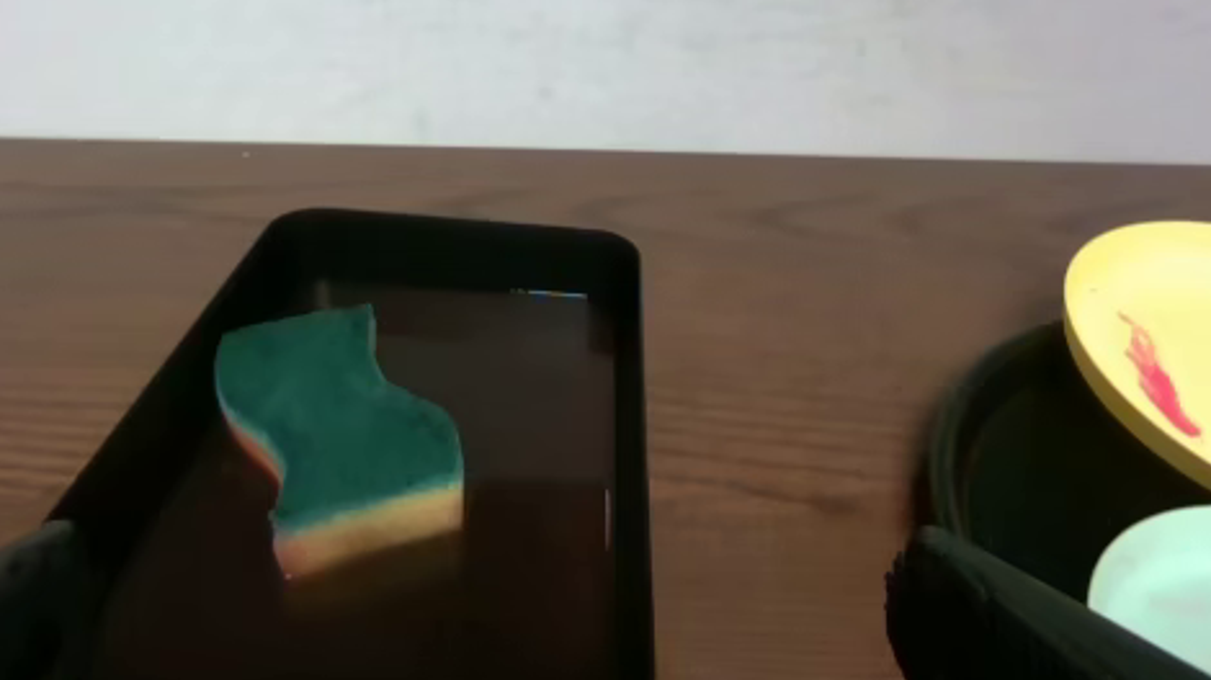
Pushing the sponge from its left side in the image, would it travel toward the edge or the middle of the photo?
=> the middle
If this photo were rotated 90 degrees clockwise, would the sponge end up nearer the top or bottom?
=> top
